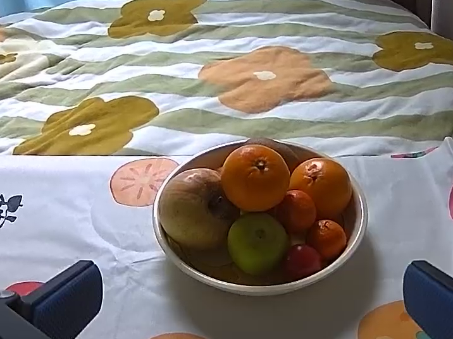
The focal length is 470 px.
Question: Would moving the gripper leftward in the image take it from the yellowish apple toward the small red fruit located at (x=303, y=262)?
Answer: no

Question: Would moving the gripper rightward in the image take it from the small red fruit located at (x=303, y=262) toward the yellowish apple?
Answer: no

